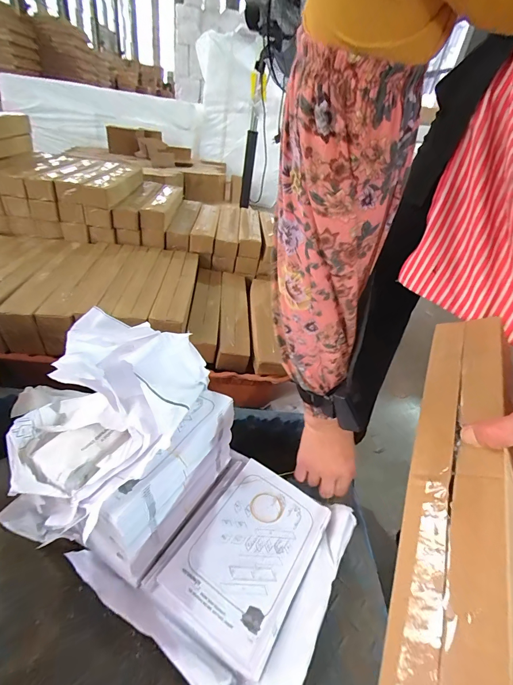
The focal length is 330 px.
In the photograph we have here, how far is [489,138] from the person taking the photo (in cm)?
40.0

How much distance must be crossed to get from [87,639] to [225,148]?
2666mm

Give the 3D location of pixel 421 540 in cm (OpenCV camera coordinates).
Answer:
(13.3, 15.9, 26.8)

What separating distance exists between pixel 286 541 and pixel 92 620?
9.75 inches

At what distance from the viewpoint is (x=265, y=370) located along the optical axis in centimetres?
77.4

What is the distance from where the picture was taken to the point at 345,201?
25.2 cm

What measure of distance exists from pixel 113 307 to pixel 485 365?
2.257 feet

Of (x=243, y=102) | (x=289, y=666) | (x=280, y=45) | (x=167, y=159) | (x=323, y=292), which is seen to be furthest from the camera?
(x=243, y=102)

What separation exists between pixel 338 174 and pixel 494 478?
27.3 cm

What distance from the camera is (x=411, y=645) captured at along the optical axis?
0.726 ft

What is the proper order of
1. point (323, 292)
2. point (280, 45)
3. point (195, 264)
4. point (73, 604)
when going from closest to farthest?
point (323, 292) < point (73, 604) < point (195, 264) < point (280, 45)

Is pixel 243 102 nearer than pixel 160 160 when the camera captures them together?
No

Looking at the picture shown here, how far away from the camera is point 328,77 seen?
0.206 metres

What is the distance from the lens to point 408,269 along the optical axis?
483 mm

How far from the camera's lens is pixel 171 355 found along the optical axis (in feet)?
1.420

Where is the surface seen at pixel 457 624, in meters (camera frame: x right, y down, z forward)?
(0.131, 0.183, 0.217)

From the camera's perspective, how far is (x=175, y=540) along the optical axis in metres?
0.443

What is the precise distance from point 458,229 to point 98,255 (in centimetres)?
89.9

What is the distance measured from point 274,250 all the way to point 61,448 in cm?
34.1

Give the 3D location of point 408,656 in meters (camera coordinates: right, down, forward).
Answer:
(0.099, 0.205, 0.218)

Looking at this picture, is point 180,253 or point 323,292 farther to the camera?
point 180,253

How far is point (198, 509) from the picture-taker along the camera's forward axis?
0.483 m

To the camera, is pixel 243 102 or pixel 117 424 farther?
pixel 243 102
